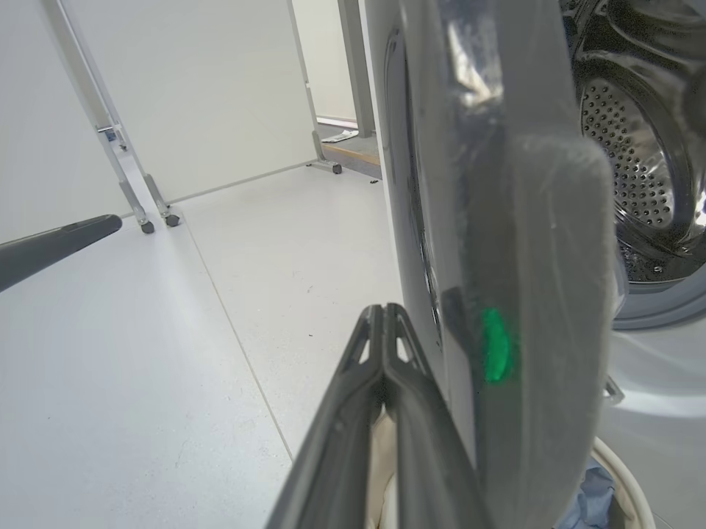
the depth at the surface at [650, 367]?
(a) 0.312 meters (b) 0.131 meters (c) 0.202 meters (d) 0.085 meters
(a)
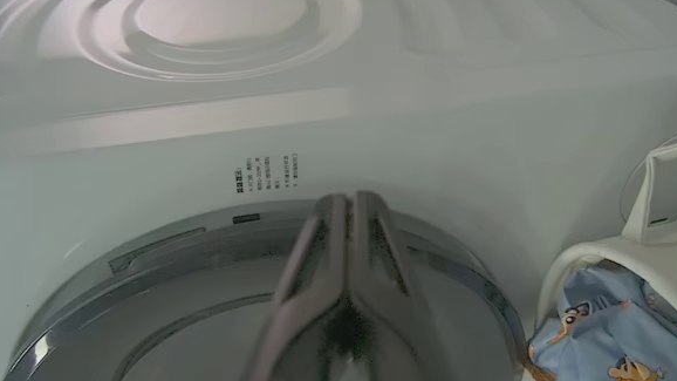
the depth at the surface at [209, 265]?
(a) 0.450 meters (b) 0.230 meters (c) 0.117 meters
(a)
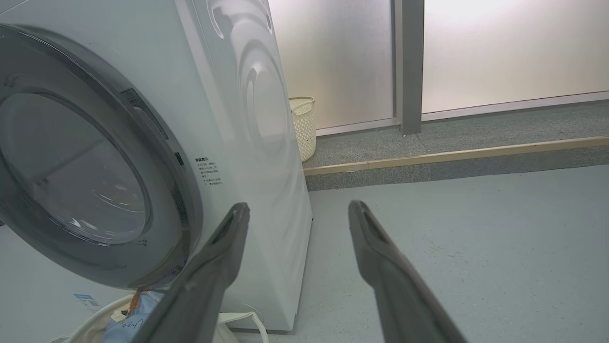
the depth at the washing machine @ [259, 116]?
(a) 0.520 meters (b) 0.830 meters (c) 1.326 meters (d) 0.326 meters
(a)
